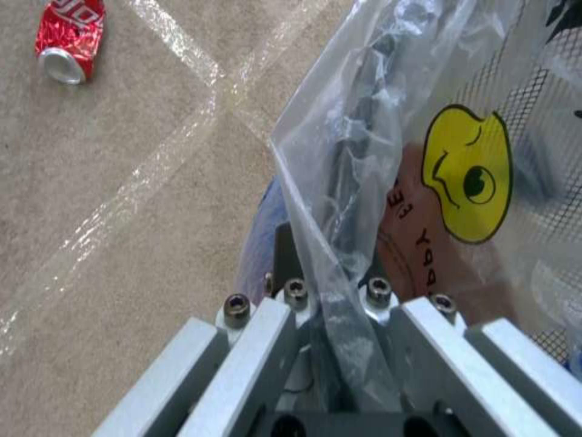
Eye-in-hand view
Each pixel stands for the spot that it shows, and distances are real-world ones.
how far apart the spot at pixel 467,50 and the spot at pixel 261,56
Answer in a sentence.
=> It comes to 46 cm.
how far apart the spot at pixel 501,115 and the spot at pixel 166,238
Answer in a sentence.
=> It comes to 39 cm.
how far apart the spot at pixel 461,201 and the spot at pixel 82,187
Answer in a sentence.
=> It comes to 45 cm.
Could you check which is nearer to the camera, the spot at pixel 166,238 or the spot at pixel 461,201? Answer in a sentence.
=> That's the spot at pixel 461,201.
